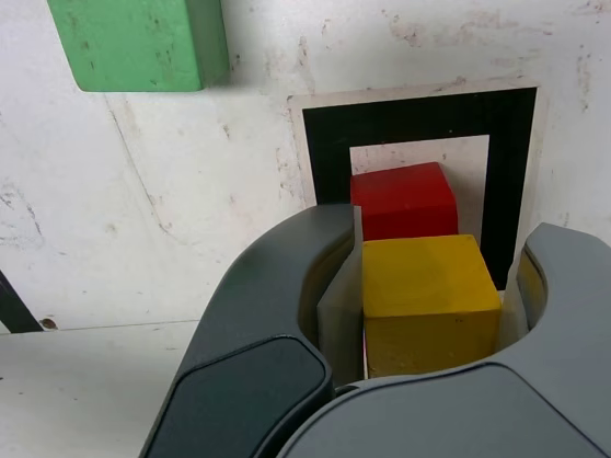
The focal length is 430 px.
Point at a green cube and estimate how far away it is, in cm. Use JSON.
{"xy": [136, 43], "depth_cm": 13.1}
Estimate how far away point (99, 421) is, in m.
0.298
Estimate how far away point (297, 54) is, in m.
0.166
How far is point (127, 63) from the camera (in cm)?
13.4
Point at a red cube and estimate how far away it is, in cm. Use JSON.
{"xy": [402, 201], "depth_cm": 17.1}
